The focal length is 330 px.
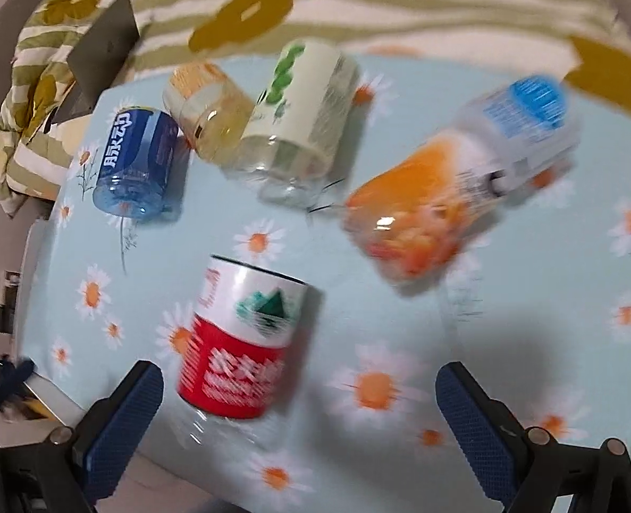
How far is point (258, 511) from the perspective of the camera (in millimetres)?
197

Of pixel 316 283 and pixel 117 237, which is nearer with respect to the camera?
pixel 316 283

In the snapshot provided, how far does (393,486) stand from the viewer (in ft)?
0.589

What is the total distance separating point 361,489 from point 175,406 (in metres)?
0.163

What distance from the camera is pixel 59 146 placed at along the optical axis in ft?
2.209

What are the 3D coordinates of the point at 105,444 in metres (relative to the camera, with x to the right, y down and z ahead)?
(-0.054, 0.048, 0.061)

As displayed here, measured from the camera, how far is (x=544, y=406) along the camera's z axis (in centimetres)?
16.3

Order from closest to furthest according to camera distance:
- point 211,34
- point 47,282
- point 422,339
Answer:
point 422,339 < point 47,282 < point 211,34

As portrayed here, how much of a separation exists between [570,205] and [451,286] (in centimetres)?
11.4

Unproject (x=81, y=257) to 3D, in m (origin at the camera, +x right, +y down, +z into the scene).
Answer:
(-0.260, -0.003, 0.296)

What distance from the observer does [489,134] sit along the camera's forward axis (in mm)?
149

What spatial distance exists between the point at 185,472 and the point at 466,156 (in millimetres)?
310

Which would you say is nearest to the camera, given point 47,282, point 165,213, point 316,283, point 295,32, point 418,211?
point 418,211

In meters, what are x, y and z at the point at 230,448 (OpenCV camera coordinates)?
(-0.064, 0.148, 0.214)

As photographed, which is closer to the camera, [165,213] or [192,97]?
[192,97]

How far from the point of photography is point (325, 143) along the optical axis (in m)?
0.190

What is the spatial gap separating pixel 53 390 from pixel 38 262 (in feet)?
0.528

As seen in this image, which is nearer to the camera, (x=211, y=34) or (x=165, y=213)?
(x=165, y=213)

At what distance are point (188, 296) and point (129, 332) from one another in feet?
0.258

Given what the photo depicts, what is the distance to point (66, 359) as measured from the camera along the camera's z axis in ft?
0.922

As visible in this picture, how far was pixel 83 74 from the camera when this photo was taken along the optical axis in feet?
1.741

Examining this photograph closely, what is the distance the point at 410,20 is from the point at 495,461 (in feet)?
1.906

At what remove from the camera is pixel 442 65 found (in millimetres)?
223
